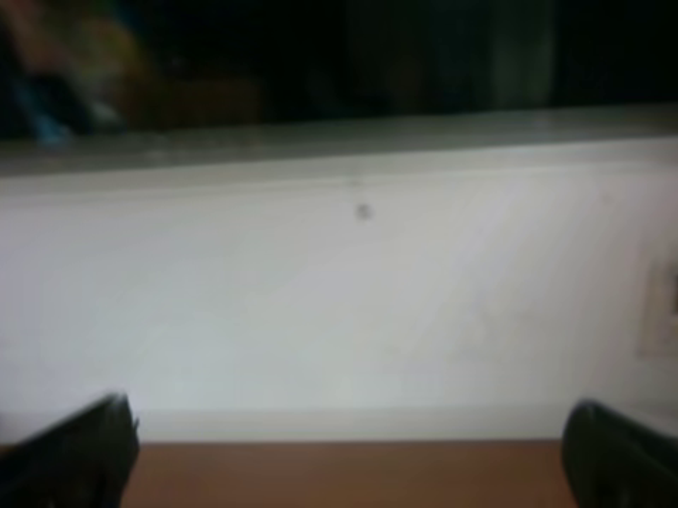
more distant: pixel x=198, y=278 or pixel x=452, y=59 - Pixel x=198, y=278.
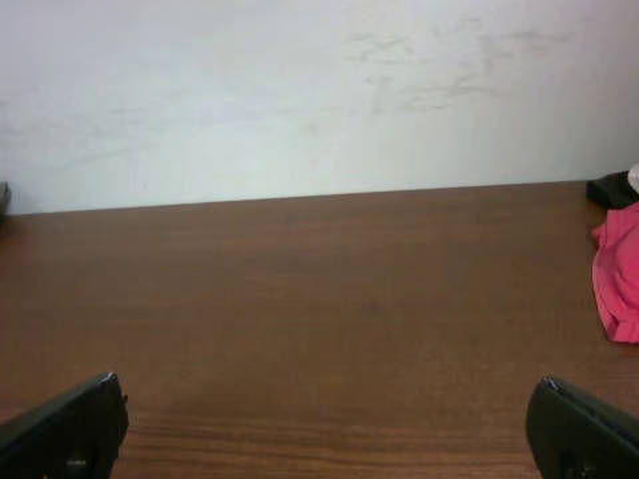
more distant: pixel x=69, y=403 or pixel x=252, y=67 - Pixel x=252, y=67.
